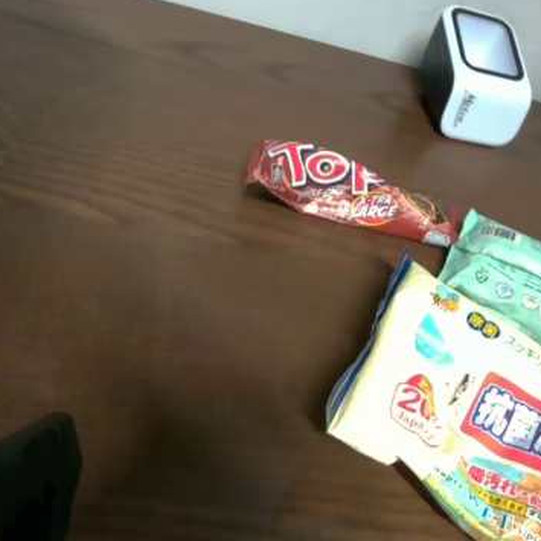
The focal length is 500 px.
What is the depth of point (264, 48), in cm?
50.6
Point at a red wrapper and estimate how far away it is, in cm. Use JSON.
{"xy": [323, 183], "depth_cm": 33.3}
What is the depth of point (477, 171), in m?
0.465
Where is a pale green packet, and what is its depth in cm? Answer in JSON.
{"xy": [506, 268], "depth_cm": 32.7}
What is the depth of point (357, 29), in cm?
55.3
